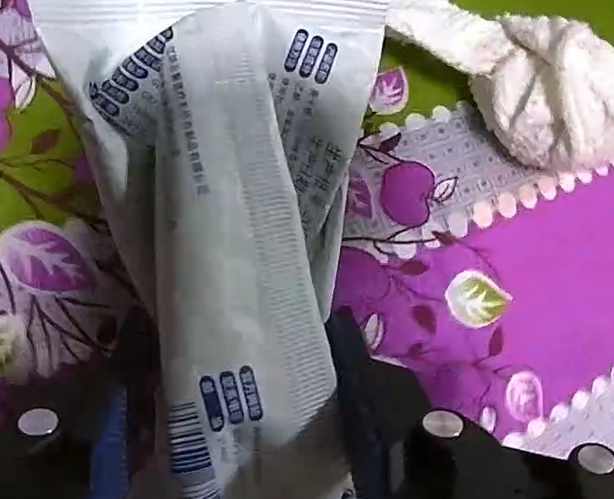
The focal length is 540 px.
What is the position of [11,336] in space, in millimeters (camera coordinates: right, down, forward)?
(-84, 27, 136)

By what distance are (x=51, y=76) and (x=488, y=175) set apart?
0.147 meters

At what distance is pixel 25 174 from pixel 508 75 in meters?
0.151

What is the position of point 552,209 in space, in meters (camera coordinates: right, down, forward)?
(0.086, -0.012, 0.172)

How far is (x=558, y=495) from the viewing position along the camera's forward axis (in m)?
0.072

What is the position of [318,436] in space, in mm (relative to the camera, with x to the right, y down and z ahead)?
(3, 35, 97)

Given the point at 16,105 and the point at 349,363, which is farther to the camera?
the point at 16,105

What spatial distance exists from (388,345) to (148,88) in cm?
9.8

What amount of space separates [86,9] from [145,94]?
2.5 centimetres

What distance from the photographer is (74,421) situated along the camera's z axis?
7.6cm

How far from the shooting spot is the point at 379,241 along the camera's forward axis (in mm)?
159

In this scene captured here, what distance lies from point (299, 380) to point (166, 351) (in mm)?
25

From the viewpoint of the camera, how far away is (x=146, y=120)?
10.8cm

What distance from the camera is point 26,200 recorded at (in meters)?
0.143

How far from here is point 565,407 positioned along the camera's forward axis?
161mm

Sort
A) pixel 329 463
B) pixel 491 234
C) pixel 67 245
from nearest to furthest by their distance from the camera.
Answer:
pixel 329 463 < pixel 67 245 < pixel 491 234

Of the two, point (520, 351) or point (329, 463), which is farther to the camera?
point (520, 351)

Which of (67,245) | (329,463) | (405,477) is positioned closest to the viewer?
(405,477)

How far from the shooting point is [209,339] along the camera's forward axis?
9.5cm

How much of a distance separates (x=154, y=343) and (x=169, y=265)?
0.017 meters

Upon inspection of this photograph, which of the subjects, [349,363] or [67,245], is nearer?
[349,363]

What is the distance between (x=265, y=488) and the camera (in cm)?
9.5

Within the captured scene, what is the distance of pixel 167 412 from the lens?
0.094 metres
